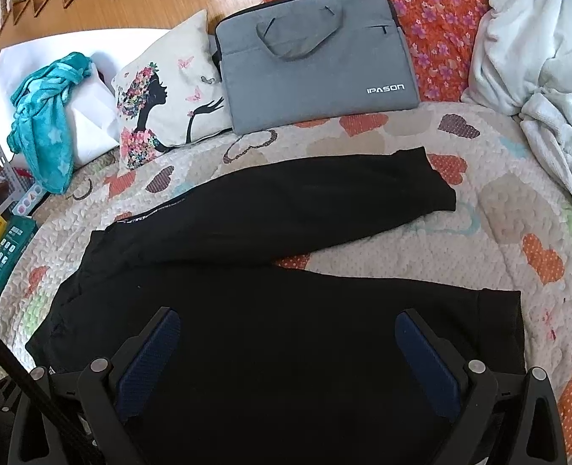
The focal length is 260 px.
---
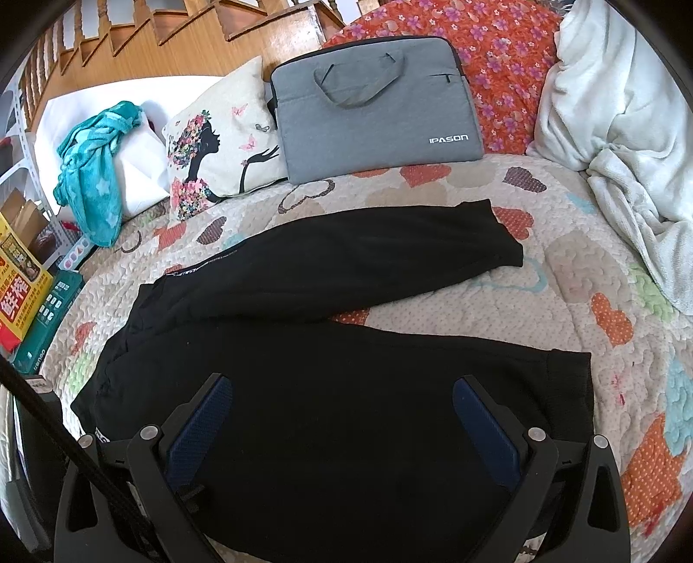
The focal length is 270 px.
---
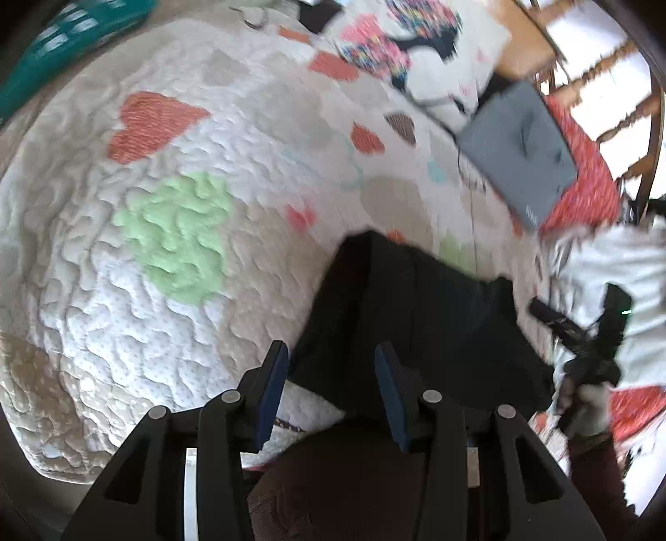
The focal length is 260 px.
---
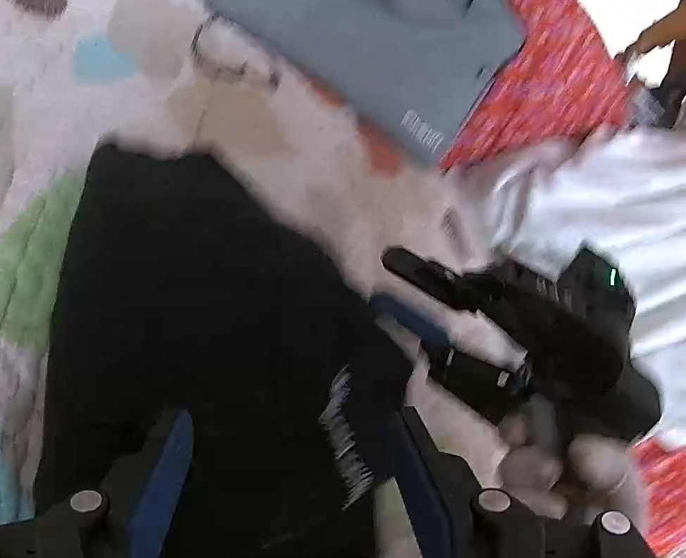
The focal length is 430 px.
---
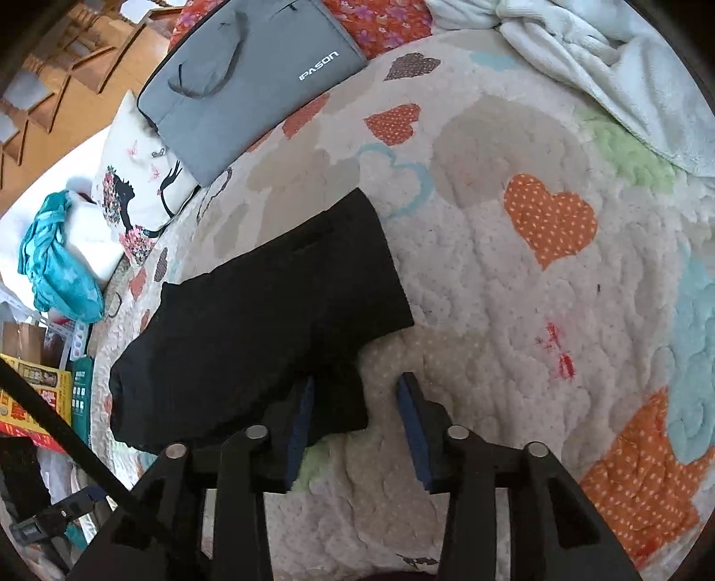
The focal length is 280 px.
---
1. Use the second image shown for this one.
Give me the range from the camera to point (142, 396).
20.9 centimetres
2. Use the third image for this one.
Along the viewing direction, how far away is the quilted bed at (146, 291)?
12.8 centimetres
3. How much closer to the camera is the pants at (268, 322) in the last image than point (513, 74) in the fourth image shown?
43.9 centimetres
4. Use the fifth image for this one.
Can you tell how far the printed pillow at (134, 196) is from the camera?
43.0 centimetres
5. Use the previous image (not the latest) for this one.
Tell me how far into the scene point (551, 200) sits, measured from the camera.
64.7 centimetres
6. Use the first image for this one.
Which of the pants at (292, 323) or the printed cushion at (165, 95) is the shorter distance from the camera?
The pants
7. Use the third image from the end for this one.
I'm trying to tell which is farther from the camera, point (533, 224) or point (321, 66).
Point (533, 224)
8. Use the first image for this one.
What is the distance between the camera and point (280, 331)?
18.0 centimetres
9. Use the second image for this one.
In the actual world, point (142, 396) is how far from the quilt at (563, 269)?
45.3 centimetres
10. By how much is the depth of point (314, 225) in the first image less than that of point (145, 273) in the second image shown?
21.0 centimetres
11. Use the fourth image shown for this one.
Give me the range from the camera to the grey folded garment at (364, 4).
42.8 centimetres
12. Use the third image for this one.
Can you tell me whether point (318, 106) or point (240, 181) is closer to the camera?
Point (240, 181)
